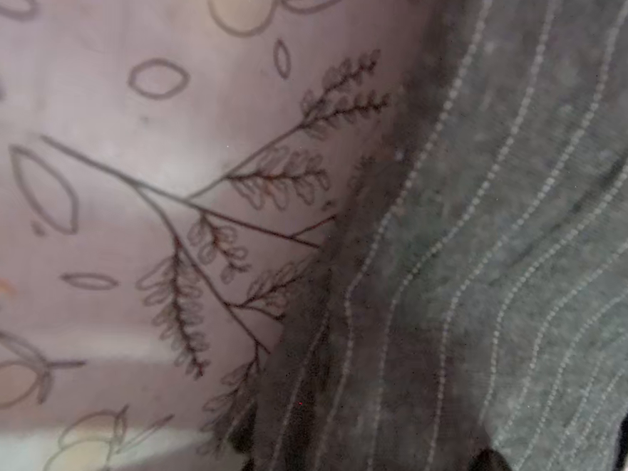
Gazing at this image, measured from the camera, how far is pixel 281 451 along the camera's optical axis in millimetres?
81

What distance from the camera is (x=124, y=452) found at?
8.5cm

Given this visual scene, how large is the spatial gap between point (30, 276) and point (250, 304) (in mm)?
32

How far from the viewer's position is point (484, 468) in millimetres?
87

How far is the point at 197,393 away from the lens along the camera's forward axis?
0.087 meters

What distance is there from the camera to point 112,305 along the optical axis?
6.9 cm

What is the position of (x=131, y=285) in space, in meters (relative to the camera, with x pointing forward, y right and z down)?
(0.069, -0.024, 0.006)

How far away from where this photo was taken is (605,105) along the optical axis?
0.056 meters

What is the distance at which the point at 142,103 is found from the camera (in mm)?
57

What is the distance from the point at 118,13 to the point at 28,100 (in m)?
0.012

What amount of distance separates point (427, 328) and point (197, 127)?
0.146ft

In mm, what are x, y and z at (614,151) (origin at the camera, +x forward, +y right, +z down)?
(61, 42, -11)

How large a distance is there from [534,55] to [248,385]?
0.238 feet

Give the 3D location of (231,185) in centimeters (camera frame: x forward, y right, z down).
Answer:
(6.9, -1.1, -0.7)

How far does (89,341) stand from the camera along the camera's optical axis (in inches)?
2.77

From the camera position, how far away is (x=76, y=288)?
6.5 cm
